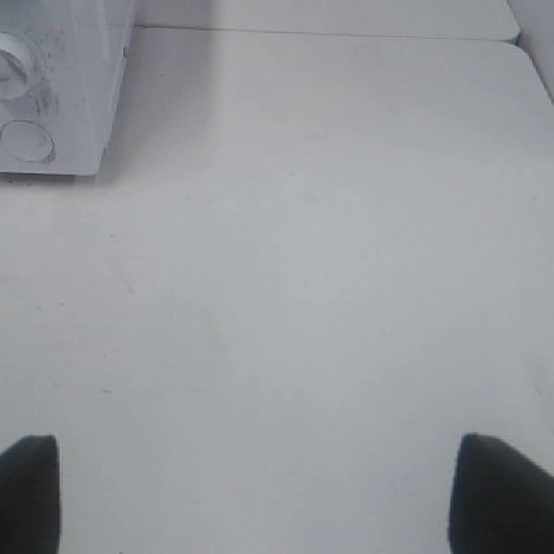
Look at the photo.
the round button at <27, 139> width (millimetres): 35
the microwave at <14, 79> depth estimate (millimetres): 432
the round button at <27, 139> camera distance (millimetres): 486
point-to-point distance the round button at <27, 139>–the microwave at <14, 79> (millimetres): 60
